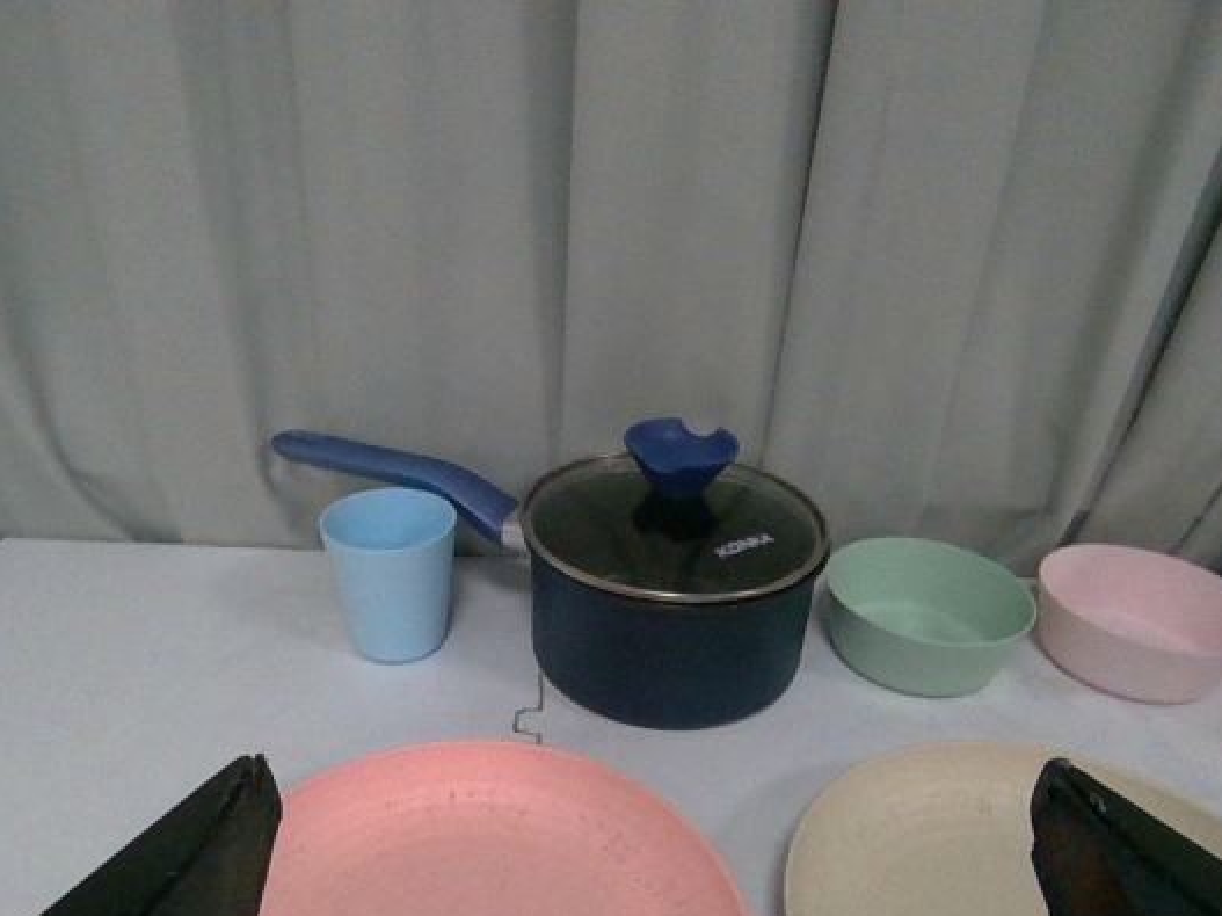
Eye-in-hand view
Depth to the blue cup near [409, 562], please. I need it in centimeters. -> 50.3 centimeters
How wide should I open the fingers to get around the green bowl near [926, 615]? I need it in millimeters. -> 116 millimeters
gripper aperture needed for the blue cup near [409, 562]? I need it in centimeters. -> 6.4 centimeters
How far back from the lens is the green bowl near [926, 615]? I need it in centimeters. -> 60.0 centimeters
